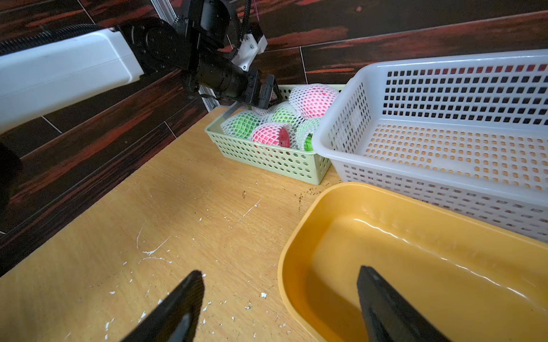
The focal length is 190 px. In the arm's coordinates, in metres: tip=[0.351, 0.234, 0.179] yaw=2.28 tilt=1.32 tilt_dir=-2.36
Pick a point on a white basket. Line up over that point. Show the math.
White basket: pixel (429, 189)
Spot straight below the gripper: (310, 330)
Error right in the image ≈ 0.149 m
Error up in the image ≈ 0.112 m
Image right, in the arm's axes = (cos(yaw), sin(yaw)) = (cos(2.28), sin(2.28)) = (-0.651, 0.759)
Image up, in the arm's axes = (-sin(yaw), cos(yaw)) = (-0.759, -0.651)
Move = error right * image right + error up * image up = 0.149 * (-0.651, 0.759) + 0.112 * (-0.759, -0.651) = (-0.182, 0.040) m
Target = tip + move = (0.351, 0.234) + (-0.182, 0.040) = (0.169, 0.274) m
Distance to move = sqrt((-0.182)^2 + 0.040^2) = 0.186 m
Lined up already (within 0.02 m)? 0.186 >= 0.02, so no
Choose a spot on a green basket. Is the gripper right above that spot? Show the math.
Green basket: pixel (267, 160)
Spot straight below the gripper: (310, 330)
Error right in the image ≈ -0.057 m
Error up in the image ≈ 0.259 m
Image right, in the arm's axes = (cos(yaw), sin(yaw)) = (cos(2.28), sin(2.28)) = (-0.651, 0.759)
Image up, in the arm's axes = (-sin(yaw), cos(yaw)) = (-0.759, -0.651)
Move = error right * image right + error up * image up = -0.057 * (-0.651, 0.759) + 0.259 * (-0.759, -0.651) = (-0.159, -0.212) m
Target = tip + move = (0.351, 0.234) + (-0.159, -0.212) = (0.192, 0.022) m
Distance to move = sqrt((-0.159)^2 + (-0.212)^2) = 0.265 m
Lined up (within 0.02 m)? 0.265 >= 0.02, so no
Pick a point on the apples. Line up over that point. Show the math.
Apples: pixel (314, 97)
Spot straight below the gripper: (310, 330)
Error right in the image ≈ 0.054 m
Error up in the image ≈ 0.342 m
Image right, in the arm's axes = (cos(yaw), sin(yaw)) = (cos(2.28), sin(2.28)) = (-0.651, 0.759)
Image up, in the arm's axes = (-sin(yaw), cos(yaw)) = (-0.759, -0.651)
Move = error right * image right + error up * image up = 0.054 * (-0.651, 0.759) + 0.342 * (-0.759, -0.651) = (-0.295, -0.182) m
Target = tip + move = (0.351, 0.234) + (-0.295, -0.182) = (0.056, 0.052) m
Distance to move = sqrt((-0.295)^2 + (-0.182)^2) = 0.347 m
Lined up already (within 0.02 m)? 0.347 >= 0.02, so no
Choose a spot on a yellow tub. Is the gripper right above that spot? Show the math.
Yellow tub: pixel (429, 281)
Spot straight below the gripper: (310, 330)
Error right in the image ≈ 0.128 m
Error up in the image ≈ 0.047 m
Image right, in the arm's axes = (cos(yaw), sin(yaw)) = (cos(2.28), sin(2.28)) = (-0.651, 0.759)
Image up, in the arm's axes = (-sin(yaw), cos(yaw)) = (-0.759, -0.651)
Move = error right * image right + error up * image up = 0.128 * (-0.651, 0.759) + 0.047 * (-0.759, -0.651) = (-0.119, 0.067) m
Target = tip + move = (0.351, 0.234) + (-0.119, 0.067) = (0.232, 0.301) m
Distance to move = sqrt((-0.119)^2 + 0.067^2) = 0.137 m
Lined up (within 0.02 m)? 0.137 >= 0.02, so no
